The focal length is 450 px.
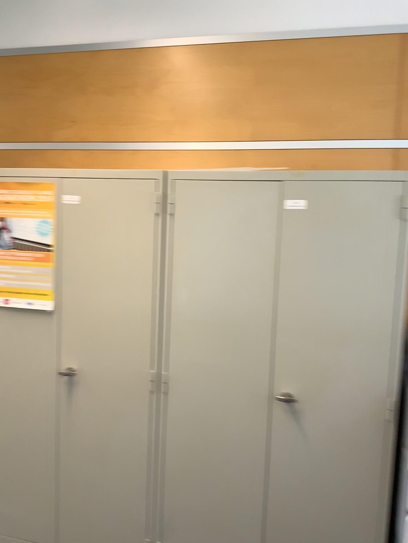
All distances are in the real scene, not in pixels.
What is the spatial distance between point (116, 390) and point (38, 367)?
41 cm

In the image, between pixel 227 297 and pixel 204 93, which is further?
pixel 204 93

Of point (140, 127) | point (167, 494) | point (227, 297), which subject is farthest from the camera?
point (140, 127)

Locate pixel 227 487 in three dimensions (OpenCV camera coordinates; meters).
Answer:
(0.11, 0.98, 2.00)

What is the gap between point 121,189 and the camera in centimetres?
201

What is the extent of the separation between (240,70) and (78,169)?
1.00 m

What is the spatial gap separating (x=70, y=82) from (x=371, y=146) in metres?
1.69

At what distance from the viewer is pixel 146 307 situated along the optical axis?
2020mm

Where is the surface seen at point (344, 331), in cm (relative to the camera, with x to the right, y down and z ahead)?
(57, 27, 184)

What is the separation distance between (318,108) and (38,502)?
94.5 inches

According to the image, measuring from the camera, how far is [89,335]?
6.88 ft

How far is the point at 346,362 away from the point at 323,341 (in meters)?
0.13

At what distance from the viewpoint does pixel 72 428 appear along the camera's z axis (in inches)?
84.6

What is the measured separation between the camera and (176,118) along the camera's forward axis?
8.05 feet

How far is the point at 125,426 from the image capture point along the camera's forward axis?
2084 mm

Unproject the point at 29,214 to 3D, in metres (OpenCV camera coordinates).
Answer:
(-0.81, -0.24, 2.11)

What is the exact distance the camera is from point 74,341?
6.94 ft

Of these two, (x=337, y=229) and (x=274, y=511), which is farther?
(x=274, y=511)

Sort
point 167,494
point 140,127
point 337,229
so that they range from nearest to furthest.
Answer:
point 337,229 < point 167,494 < point 140,127

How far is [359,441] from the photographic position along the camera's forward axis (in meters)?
1.85

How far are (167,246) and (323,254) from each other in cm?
66

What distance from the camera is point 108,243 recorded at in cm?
204
